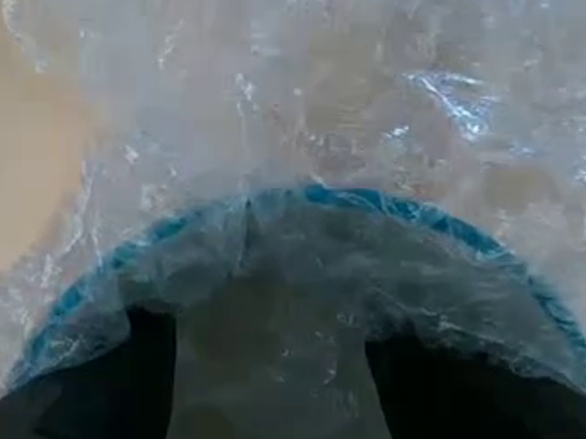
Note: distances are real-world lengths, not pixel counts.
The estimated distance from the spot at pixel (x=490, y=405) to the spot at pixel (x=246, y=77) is 4 in.
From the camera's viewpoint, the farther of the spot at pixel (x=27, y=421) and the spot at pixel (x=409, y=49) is the spot at pixel (x=409, y=49).
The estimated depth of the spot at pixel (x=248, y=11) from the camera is 6 in.
